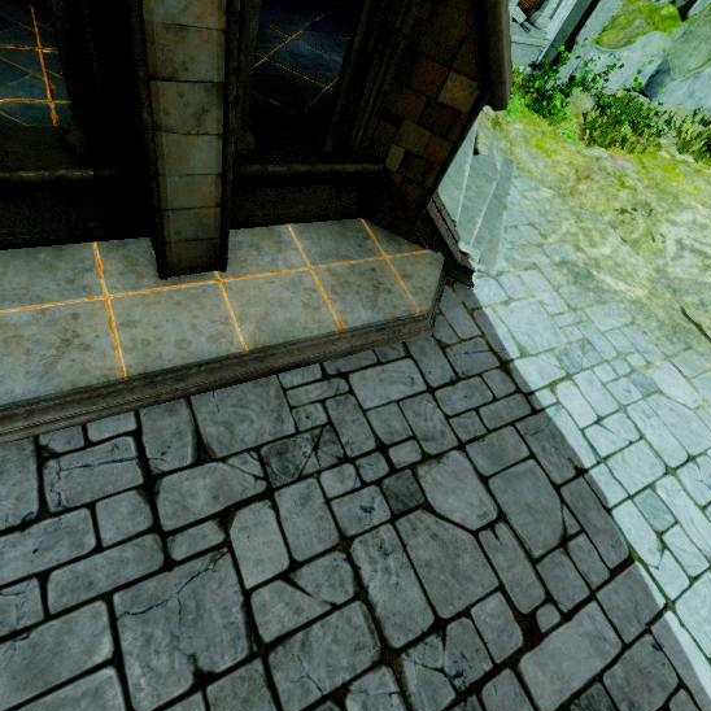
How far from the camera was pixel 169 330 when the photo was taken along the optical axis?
398 cm

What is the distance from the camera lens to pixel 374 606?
3.60 m

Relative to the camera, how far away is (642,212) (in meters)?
8.78

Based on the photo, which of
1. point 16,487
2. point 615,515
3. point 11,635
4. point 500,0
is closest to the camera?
point 11,635

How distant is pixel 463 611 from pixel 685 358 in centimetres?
578

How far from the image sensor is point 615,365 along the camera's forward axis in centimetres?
633

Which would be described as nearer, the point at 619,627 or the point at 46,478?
the point at 46,478

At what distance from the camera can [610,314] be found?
6976 mm

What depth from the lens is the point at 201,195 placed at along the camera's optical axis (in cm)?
375

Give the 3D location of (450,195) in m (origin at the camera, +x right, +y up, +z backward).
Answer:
(1.51, 2.58, -6.67)

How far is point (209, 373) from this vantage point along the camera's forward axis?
408 centimetres

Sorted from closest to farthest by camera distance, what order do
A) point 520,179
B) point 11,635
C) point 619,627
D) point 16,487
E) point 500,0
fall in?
point 11,635 → point 16,487 → point 500,0 → point 619,627 → point 520,179

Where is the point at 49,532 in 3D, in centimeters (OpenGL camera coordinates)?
(-236, -136, -310)

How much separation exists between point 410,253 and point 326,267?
52.7 inches

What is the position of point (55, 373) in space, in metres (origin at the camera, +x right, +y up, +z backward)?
(-2.59, -0.15, -3.43)

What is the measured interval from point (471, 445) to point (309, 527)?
2.06m

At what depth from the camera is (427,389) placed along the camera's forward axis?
5.00 m

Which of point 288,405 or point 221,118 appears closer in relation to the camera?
point 221,118

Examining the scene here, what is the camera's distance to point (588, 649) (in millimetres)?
4016

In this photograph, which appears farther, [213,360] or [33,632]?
[213,360]

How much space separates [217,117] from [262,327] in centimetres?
197

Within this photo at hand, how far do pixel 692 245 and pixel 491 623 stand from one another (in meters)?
8.41

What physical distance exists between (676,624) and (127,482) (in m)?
5.47
